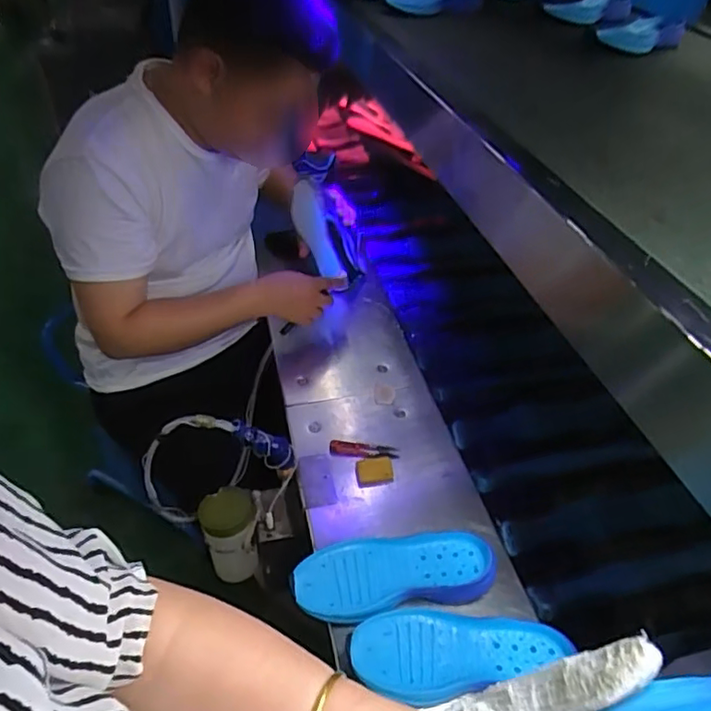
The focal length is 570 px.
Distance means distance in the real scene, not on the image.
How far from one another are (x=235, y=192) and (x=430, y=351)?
20.00 inches

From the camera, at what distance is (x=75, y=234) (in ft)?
2.727

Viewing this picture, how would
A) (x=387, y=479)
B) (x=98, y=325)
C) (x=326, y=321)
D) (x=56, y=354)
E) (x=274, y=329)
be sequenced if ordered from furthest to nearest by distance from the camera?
(x=56, y=354) → (x=326, y=321) → (x=274, y=329) → (x=98, y=325) → (x=387, y=479)

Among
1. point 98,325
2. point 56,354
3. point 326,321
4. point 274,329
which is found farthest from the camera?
point 56,354

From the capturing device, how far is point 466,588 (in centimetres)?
67.0

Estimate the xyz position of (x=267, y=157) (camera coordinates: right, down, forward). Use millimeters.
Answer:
(-158, -355, 1019)

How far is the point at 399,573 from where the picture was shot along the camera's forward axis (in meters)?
0.685

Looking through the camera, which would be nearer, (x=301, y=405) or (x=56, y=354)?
(x=301, y=405)

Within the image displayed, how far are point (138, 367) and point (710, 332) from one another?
0.929 m

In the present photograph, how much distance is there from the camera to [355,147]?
2.001 m

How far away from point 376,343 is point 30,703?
2.898ft

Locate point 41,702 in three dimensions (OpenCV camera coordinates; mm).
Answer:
(-111, 123, 201)

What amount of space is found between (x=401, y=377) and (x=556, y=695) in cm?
73.8

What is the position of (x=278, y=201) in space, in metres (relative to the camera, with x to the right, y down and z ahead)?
(-0.174, -0.347, 1.282)

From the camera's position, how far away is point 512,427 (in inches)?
39.47

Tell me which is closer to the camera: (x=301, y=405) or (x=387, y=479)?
(x=387, y=479)

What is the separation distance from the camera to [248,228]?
1.124 metres

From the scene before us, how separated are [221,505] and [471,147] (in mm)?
597

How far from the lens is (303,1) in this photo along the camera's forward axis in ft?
2.487

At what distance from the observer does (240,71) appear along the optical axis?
80.4 cm

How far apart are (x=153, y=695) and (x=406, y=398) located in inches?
26.64

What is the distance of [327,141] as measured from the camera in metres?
2.079

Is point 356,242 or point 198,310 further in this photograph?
point 356,242
